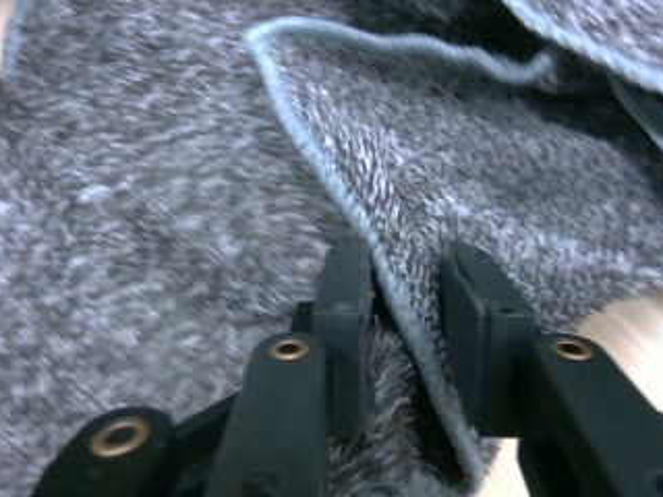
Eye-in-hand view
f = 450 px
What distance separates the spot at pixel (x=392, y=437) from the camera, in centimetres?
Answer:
8.6
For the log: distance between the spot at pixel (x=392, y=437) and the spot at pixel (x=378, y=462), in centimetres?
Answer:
0.5
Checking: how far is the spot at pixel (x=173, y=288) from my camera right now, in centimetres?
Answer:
9.9
